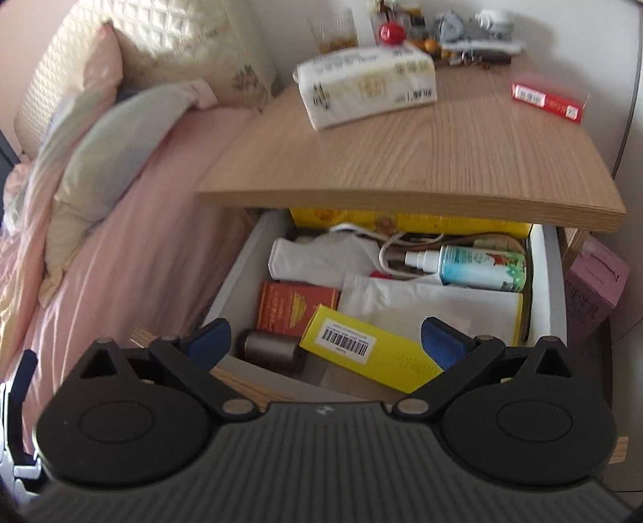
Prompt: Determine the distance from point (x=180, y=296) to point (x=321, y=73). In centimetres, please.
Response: around 34.3 centimetres

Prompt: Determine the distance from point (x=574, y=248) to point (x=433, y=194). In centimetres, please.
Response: around 15.0 centimetres

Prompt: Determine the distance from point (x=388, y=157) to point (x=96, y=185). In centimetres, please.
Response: around 43.2 centimetres

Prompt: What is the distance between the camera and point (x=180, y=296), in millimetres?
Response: around 390 millimetres

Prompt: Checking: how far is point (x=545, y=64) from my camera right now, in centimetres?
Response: around 38.5 centimetres

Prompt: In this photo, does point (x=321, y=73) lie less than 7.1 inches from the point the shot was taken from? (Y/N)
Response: N

